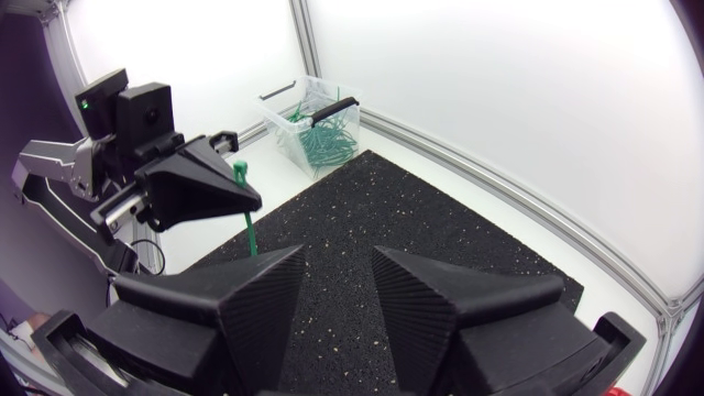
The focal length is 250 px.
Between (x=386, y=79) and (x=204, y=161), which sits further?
(x=386, y=79)

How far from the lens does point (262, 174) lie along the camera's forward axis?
25.77 inches

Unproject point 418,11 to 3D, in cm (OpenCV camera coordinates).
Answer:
(16.1, -36.6, 41.4)

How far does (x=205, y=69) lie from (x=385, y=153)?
0.582 metres

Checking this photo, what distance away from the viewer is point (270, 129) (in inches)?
26.18

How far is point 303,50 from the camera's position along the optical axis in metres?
0.758

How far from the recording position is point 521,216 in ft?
1.384

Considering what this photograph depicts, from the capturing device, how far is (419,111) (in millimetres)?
593

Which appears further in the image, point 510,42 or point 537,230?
point 537,230

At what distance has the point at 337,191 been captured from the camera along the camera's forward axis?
546 millimetres

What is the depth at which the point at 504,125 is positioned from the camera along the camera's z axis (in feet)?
1.376

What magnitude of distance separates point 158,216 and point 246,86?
693mm

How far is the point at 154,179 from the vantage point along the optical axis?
0.441 feet

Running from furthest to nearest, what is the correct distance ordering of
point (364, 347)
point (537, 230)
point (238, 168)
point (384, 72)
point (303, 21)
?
point (303, 21), point (384, 72), point (537, 230), point (364, 347), point (238, 168)

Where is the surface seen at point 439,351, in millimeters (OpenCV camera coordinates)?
(22, 37, 44)

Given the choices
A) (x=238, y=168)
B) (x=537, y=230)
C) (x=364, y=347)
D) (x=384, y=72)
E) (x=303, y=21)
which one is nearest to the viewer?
(x=238, y=168)

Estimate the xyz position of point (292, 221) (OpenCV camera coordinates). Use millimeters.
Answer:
(-102, 74, 503)

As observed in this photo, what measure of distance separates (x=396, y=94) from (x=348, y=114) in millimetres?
180

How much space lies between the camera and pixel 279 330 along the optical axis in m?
0.072

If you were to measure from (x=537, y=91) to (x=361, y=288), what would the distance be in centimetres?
46.1

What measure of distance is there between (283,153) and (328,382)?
0.588 metres

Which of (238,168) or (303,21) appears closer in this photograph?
(238,168)

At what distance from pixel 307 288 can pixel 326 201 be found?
0.644ft
